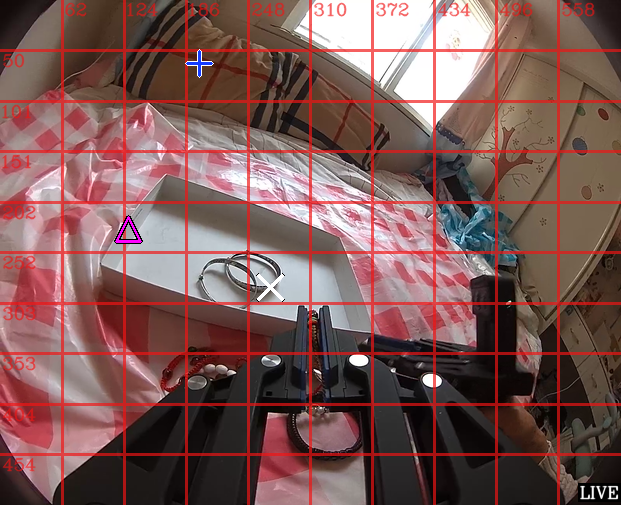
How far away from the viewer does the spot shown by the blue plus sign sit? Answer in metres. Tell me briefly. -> Approximately 0.529 metres.
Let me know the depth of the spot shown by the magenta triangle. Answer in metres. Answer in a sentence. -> It's about 0.197 metres away.
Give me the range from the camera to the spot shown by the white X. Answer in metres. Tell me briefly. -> Estimated at 0.272 metres.
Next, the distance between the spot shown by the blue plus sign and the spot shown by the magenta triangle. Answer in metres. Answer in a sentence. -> They're about 0.693 metres apart.
